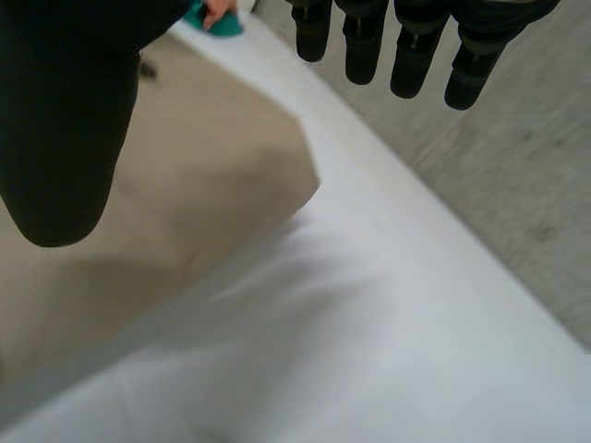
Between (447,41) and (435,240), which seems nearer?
(435,240)

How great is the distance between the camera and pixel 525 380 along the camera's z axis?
324 millimetres

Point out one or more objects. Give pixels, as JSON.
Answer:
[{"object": "trousers", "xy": [213, 176]}]

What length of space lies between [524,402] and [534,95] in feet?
1.345

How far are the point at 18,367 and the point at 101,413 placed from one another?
34mm

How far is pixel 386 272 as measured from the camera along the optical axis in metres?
0.323

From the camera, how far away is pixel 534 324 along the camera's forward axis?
0.434m

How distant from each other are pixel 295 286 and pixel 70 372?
0.453 ft

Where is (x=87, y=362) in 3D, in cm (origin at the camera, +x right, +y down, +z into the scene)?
(-8.3, 5.8, 14.6)

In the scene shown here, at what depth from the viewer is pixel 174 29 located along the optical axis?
47.3cm

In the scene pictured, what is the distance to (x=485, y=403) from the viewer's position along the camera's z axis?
26.6 cm

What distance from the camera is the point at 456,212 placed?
580 mm

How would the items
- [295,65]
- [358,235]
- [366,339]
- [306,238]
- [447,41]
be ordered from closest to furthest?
[366,339]
[306,238]
[358,235]
[447,41]
[295,65]

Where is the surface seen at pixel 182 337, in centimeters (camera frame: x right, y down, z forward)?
(-5.3, 5.8, 17.6)

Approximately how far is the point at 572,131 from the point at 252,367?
1.710 ft

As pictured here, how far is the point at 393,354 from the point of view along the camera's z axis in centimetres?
24.9

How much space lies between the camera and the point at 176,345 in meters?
0.172
